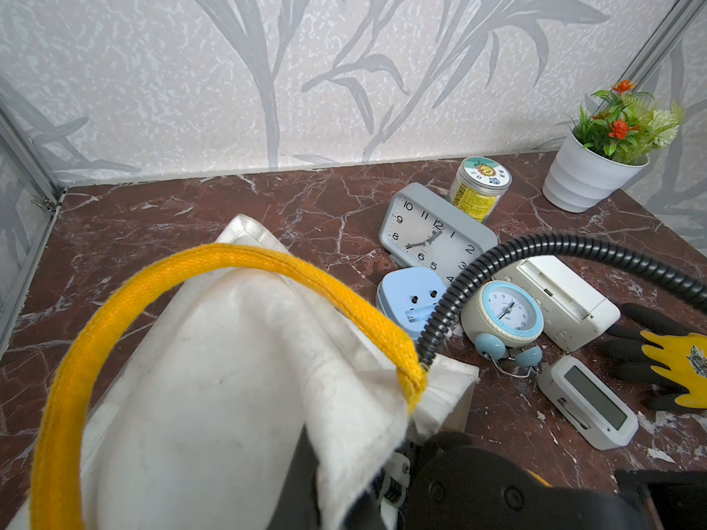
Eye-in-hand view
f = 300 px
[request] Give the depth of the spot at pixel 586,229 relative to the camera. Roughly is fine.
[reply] 0.62 meters
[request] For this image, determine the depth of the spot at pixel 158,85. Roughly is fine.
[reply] 0.43 meters
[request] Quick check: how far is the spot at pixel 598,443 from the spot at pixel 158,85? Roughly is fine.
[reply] 0.73 meters
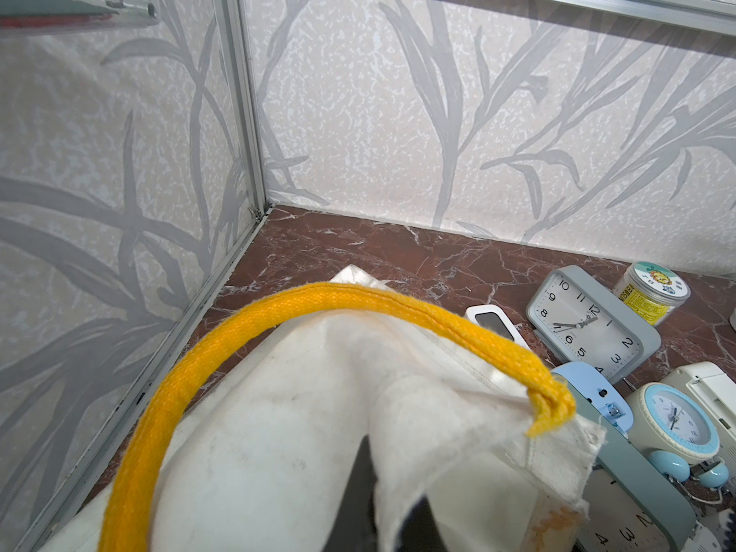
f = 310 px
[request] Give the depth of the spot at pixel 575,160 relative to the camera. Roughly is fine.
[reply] 0.56 meters
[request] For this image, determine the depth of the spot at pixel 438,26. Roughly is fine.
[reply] 0.47 meters
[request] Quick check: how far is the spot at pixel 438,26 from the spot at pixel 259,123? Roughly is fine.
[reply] 0.35 meters
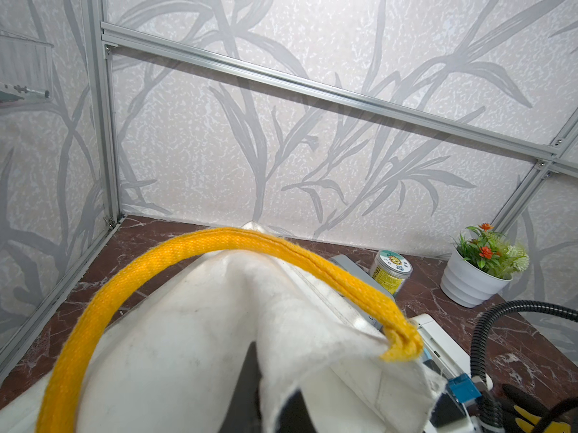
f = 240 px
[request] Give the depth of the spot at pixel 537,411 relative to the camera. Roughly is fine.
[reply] 0.46 meters
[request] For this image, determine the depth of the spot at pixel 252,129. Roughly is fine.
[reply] 0.61 meters
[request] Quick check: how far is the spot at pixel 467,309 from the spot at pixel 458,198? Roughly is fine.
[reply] 0.33 meters
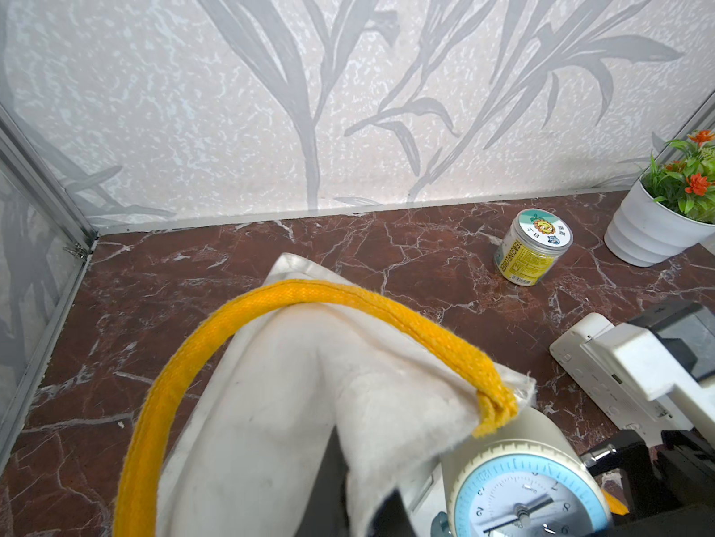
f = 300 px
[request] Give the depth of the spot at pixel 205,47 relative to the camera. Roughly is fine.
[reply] 0.37 meters
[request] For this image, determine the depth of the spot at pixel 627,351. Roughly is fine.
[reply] 0.15 meters
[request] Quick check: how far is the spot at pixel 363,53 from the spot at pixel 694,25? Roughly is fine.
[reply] 0.57 meters
